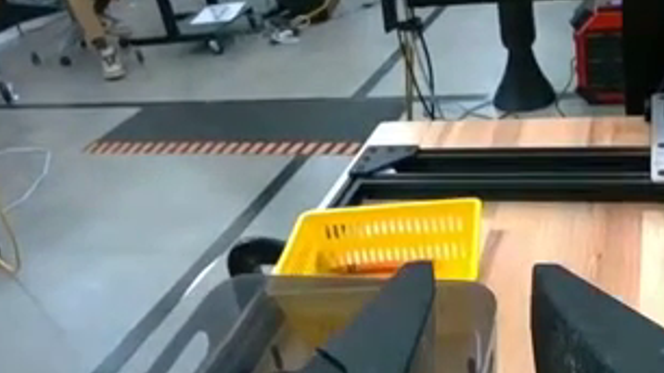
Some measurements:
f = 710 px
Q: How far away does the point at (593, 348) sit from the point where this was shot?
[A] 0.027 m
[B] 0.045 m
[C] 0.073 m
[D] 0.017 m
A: C
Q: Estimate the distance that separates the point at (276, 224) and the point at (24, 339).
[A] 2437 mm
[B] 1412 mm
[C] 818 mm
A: C
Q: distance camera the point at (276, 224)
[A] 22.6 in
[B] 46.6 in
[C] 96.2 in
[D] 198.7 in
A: C
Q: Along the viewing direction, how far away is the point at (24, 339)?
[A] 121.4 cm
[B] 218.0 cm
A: B
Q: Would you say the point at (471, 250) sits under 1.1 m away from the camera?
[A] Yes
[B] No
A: A
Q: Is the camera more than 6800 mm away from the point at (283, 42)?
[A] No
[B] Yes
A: A
